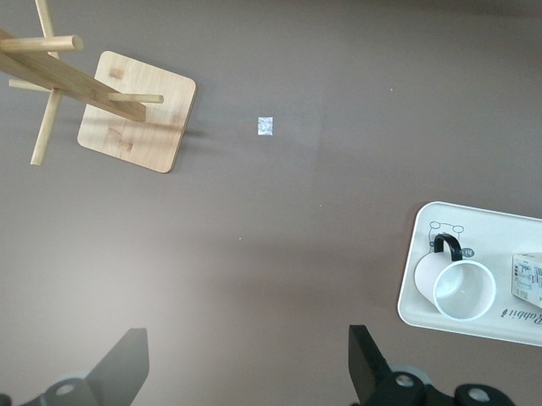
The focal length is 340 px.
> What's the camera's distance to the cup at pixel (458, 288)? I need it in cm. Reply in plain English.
About 58.6 cm from the camera.
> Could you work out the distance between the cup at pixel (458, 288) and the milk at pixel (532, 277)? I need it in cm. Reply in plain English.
Somewhere around 10.9 cm.
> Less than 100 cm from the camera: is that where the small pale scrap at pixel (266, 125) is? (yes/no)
yes
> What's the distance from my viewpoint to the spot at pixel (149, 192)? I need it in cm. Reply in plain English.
Looks like 57.9 cm.
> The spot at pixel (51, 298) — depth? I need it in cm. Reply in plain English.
Maybe 59.4 cm.
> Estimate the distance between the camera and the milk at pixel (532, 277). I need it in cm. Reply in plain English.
It's about 54.3 cm away.
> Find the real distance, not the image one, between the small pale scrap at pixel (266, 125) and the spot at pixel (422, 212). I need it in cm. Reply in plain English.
They're about 30.0 cm apart.
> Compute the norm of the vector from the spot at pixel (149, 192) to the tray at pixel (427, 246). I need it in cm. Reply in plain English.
The distance is about 48.4 cm.
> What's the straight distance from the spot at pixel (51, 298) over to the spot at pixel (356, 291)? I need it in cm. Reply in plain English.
~53.6 cm
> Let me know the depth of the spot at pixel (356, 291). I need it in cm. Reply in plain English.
Estimated at 59.0 cm.
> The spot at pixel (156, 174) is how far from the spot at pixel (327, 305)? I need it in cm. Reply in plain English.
Somewhere around 37.0 cm.
